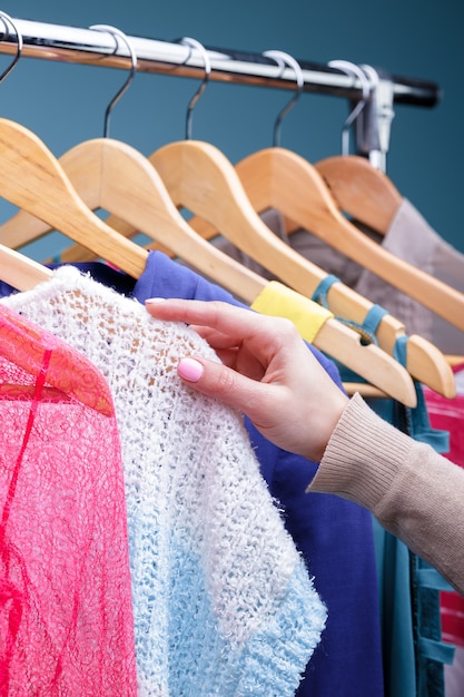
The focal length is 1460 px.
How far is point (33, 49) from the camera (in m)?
1.057
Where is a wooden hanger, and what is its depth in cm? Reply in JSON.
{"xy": [256, 241], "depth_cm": 116.2}
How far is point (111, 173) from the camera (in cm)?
112.4
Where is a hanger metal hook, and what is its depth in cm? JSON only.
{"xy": [130, 75], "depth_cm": 113.6}
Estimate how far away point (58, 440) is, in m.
0.809
